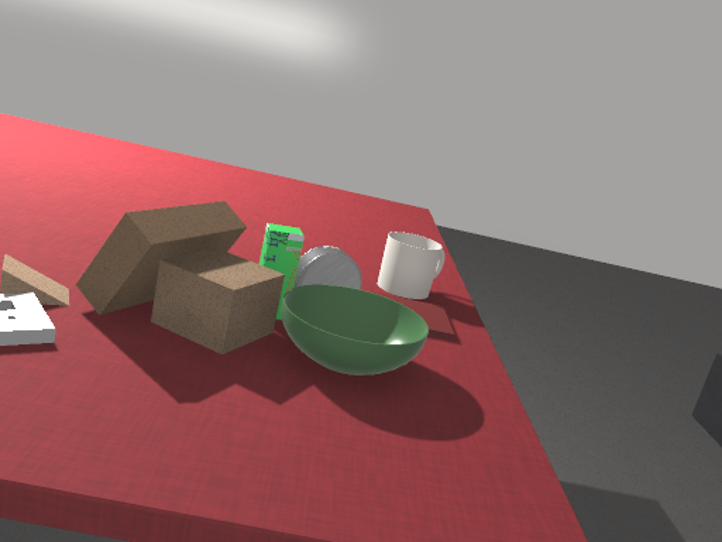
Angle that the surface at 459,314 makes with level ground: 0°
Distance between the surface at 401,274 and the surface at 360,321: 20.6 centimetres
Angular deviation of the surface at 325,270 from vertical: 0°
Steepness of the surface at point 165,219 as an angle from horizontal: 30°
